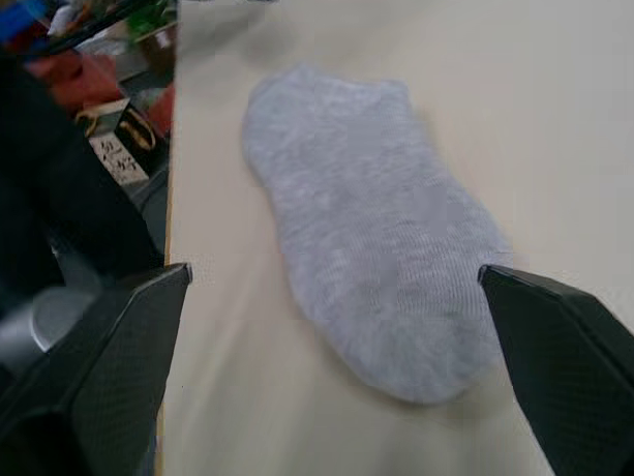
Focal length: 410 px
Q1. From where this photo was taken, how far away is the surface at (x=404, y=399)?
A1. Approx. 134 mm

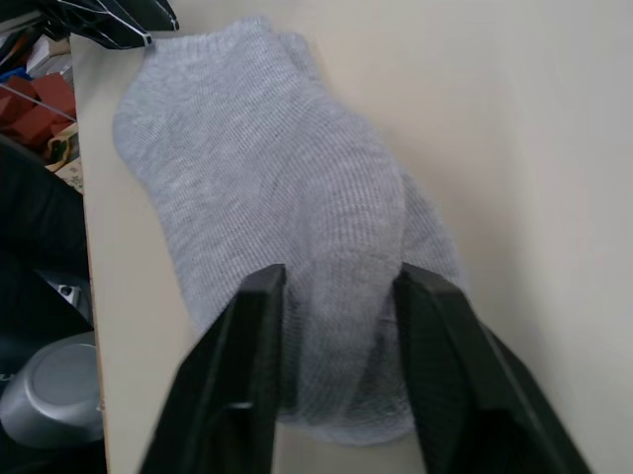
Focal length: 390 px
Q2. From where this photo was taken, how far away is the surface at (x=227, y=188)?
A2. Approx. 132 mm

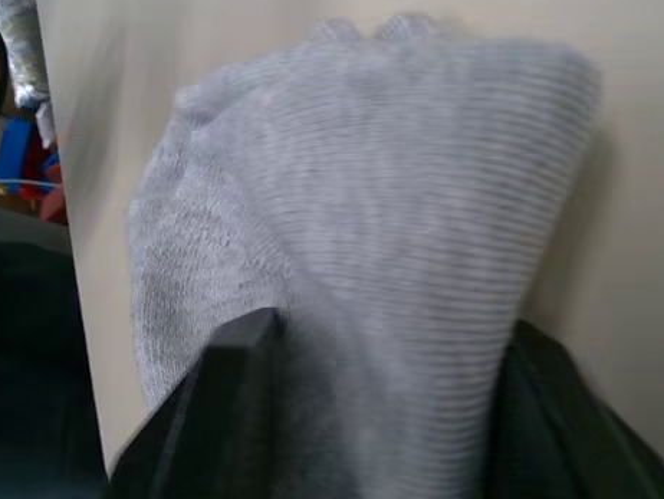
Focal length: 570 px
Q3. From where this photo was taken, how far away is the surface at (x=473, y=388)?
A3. Approx. 71 mm

